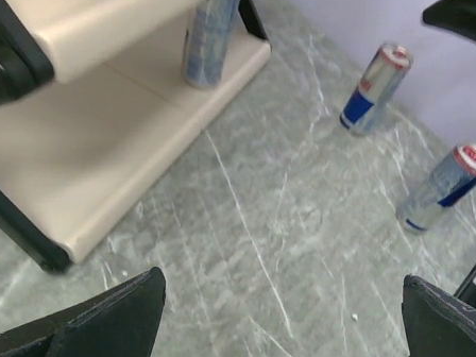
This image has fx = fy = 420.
If I widen the canvas only on the side where the bottom tier lies relative to the gripper, do I extend the left or right edge?
=> Left
From the camera's view, is it false that the bottom tier is to the left of the gripper?
=> No
